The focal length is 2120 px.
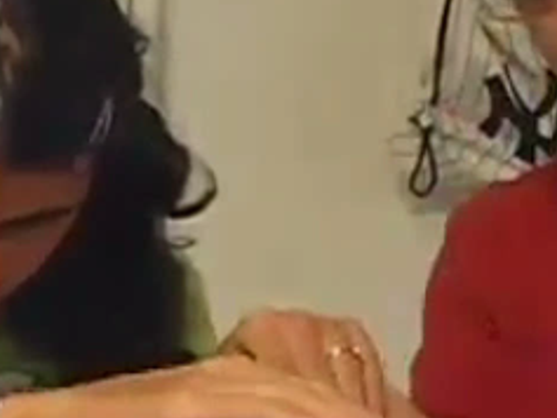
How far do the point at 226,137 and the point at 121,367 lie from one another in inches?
21.4

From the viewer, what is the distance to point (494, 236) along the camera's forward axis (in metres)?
1.14

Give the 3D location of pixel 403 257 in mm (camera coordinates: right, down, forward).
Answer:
(108, 42, 1836)

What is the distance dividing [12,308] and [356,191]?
0.60 meters

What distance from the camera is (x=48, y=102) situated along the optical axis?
1.18 meters

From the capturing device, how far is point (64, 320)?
1.29 metres

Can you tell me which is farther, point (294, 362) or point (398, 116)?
point (398, 116)

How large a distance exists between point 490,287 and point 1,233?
0.89 feet

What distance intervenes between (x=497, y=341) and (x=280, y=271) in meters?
0.73

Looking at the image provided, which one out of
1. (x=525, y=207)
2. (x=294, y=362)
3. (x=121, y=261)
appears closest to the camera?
(x=294, y=362)

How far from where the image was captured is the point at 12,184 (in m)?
1.17

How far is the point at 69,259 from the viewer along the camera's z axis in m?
1.31

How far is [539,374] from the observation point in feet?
3.57

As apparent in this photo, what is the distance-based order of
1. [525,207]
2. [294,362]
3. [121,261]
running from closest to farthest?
[294,362], [525,207], [121,261]

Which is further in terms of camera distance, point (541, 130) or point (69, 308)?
point (541, 130)

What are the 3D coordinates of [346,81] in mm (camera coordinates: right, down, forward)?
(58, -109, 1810)

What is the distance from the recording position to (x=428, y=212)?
1829 mm

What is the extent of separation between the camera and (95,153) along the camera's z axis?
1.23m

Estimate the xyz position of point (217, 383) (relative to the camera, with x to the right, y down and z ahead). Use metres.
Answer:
(-0.02, 0.06, 0.72)

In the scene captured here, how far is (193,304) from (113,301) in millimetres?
87

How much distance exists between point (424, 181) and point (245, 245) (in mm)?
163

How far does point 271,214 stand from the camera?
1.83 meters
